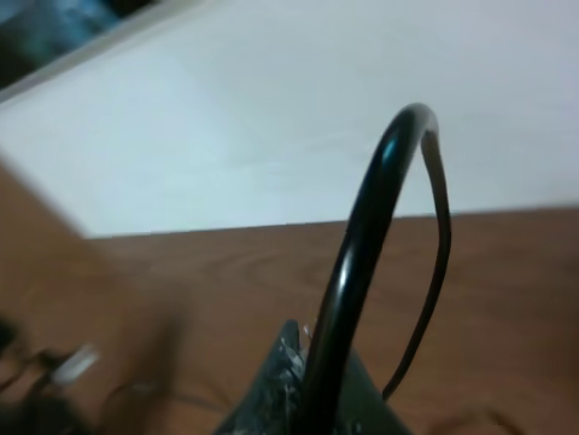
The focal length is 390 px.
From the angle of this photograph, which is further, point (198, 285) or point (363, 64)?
point (198, 285)

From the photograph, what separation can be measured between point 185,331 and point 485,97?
0.515m

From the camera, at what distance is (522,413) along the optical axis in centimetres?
33.0

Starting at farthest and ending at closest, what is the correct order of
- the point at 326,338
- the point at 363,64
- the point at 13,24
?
1. the point at 13,24
2. the point at 363,64
3. the point at 326,338

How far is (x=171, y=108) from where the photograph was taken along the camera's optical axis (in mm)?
592

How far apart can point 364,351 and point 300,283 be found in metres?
0.152

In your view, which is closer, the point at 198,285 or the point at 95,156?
the point at 198,285

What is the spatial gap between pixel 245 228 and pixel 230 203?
0.061 meters

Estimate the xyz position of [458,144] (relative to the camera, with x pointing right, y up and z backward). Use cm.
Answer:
(20.1, 8.7, -45.6)

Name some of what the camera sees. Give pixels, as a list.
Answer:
- shorter thin cord [360,242]

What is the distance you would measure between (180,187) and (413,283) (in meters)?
0.452

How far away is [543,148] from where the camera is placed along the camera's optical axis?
423mm

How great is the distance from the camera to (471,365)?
37.8 cm

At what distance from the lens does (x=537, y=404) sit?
331mm

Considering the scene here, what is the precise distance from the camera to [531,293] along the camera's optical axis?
1.319 feet

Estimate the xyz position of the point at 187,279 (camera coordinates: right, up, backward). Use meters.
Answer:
(-0.180, -0.110, -0.699)

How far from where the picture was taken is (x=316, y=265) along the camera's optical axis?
22.78 inches

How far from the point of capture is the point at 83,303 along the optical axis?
2.619 ft
